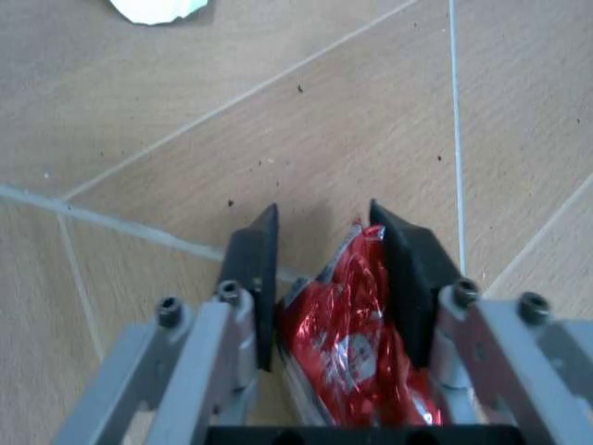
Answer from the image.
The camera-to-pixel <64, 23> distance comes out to 18.8 centimetres.
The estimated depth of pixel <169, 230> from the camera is 15.2 centimetres.
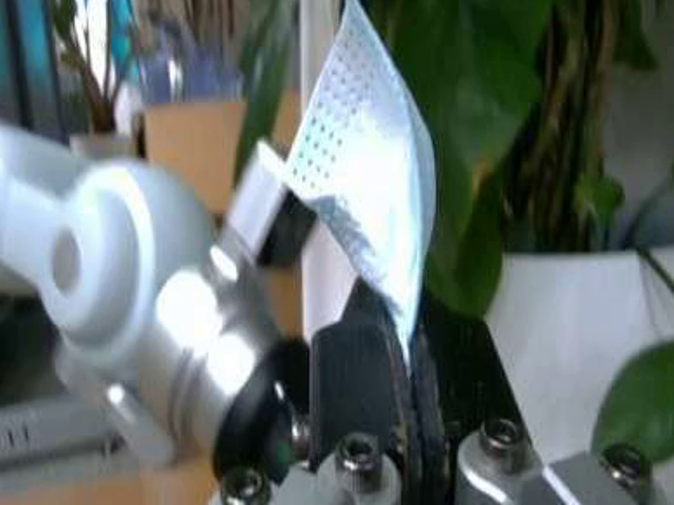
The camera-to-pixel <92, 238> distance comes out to 28.0 centimetres.
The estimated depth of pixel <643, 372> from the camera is 39.4 centimetres.
